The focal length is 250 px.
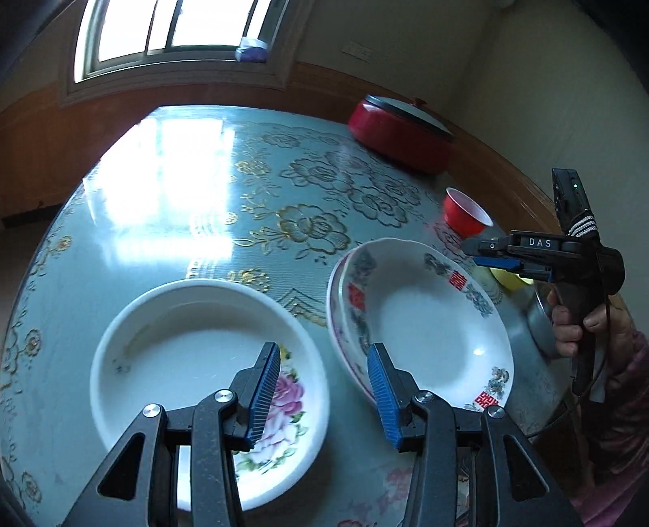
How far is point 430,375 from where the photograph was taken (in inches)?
7.77

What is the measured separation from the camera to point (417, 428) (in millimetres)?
66

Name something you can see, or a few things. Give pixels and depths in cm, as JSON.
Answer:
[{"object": "table", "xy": [162, 227], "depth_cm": 21.9}, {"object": "rose plate", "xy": [182, 356], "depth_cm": 14.5}, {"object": "stacked plates", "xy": [426, 324], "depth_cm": 23.5}]

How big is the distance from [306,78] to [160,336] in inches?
55.87

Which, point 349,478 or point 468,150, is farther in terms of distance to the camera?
point 468,150

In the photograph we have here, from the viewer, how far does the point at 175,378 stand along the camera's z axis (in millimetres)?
134

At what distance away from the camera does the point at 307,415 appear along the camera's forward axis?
136 mm

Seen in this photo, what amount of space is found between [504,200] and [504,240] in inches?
54.74

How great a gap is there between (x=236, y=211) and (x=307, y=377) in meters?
0.21

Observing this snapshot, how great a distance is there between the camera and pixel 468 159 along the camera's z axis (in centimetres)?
129.7

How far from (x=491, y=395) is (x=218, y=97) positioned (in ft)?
4.91

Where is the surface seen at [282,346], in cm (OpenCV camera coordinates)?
(-2.8, 4.5, 16.8)

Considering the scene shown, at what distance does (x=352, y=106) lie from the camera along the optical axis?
1.20 meters

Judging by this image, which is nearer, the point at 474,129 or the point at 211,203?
the point at 211,203

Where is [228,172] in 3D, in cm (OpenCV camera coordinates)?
(-13.8, -15.9, 31.9)

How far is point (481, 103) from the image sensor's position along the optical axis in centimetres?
105.6

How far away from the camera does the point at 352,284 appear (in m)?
0.19

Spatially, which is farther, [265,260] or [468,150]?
[468,150]
